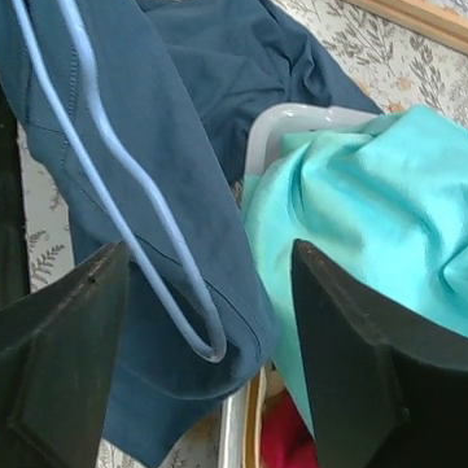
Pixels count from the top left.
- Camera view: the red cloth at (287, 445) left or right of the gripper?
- The lateral correction needed for the red cloth at (287, 445) is to the right.
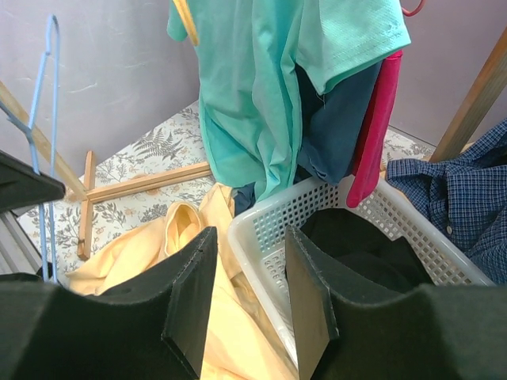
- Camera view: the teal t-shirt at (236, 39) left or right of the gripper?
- The lateral correction needed for the teal t-shirt at (236, 39) is to the left.
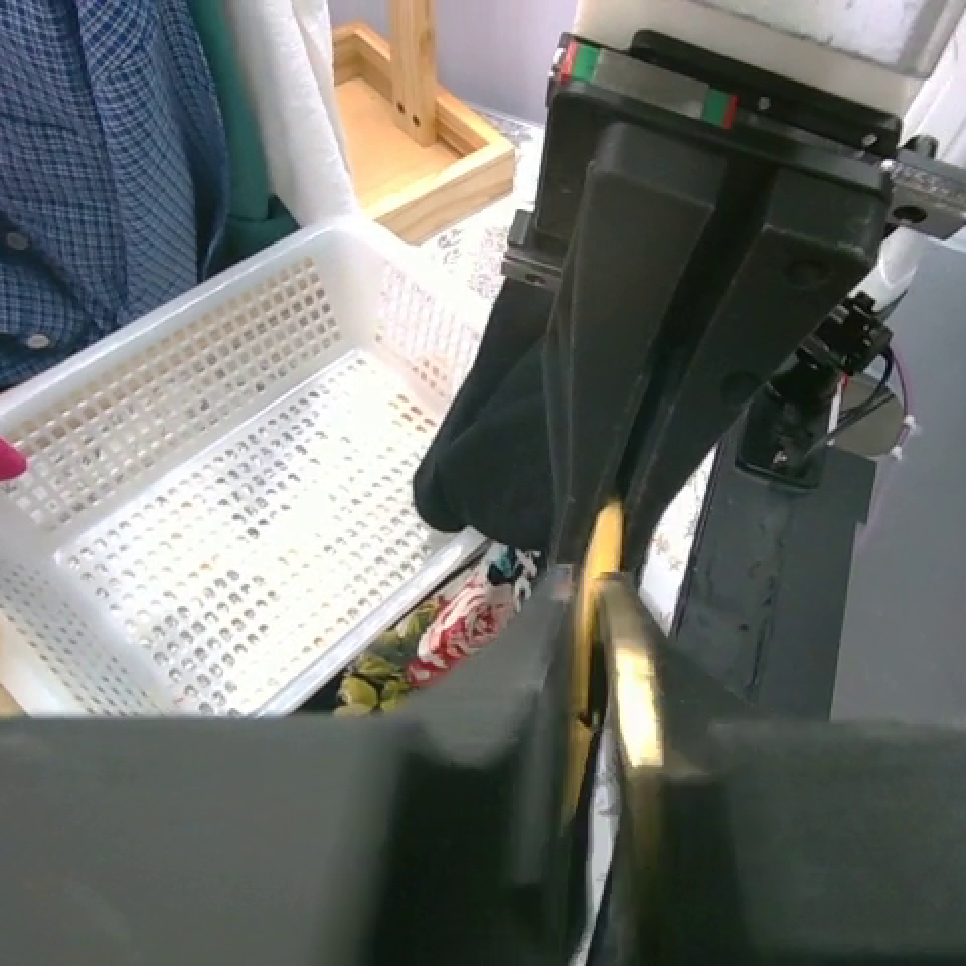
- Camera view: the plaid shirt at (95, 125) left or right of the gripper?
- The lateral correction needed for the plaid shirt at (95, 125) is to the left.
